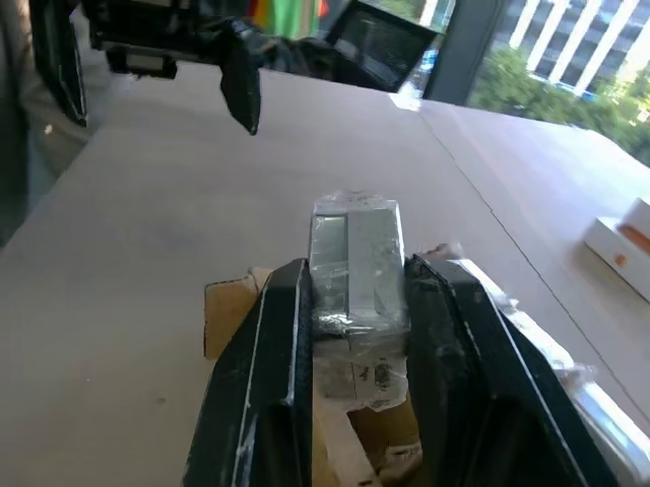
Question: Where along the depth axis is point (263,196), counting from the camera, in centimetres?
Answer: 32.4

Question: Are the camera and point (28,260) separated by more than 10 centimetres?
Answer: yes

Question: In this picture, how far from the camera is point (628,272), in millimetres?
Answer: 333

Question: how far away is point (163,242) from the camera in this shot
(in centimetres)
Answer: 26.2

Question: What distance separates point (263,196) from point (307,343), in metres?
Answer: 0.263

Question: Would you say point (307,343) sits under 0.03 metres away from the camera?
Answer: no

